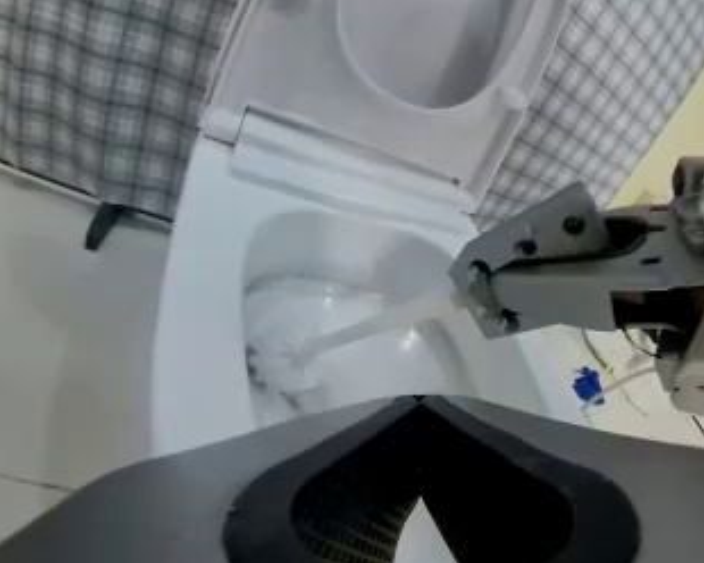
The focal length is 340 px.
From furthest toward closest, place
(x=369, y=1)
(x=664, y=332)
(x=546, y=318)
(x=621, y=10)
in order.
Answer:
(x=621, y=10) → (x=369, y=1) → (x=546, y=318) → (x=664, y=332)

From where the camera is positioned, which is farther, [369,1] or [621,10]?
[621,10]

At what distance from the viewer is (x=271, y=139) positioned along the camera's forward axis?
1.108ft

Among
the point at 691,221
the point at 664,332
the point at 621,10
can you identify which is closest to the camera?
the point at 691,221

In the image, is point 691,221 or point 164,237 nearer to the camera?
point 691,221

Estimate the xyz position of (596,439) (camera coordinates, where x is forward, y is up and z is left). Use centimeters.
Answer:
(6.7, -3.9, -5.5)

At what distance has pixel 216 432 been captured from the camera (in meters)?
0.169

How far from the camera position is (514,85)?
0.371 m

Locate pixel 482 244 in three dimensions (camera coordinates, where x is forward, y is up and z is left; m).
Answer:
(0.203, 0.022, -0.081)

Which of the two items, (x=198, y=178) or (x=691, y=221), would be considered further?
(x=198, y=178)

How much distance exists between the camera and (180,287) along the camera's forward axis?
0.217 m

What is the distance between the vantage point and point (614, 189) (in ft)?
3.224

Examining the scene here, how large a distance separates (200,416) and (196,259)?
0.111 m

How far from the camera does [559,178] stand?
88.5 centimetres

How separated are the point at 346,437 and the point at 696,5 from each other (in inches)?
51.70

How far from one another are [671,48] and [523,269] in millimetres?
1108

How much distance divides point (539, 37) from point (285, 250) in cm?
42.3

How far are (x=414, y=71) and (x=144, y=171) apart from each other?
0.595 meters

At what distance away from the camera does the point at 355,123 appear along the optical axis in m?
0.368

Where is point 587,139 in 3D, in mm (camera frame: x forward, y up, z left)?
(793, 395, -678)

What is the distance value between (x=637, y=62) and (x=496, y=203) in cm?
58.3

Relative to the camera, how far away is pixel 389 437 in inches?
3.54

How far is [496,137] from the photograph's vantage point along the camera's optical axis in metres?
0.421
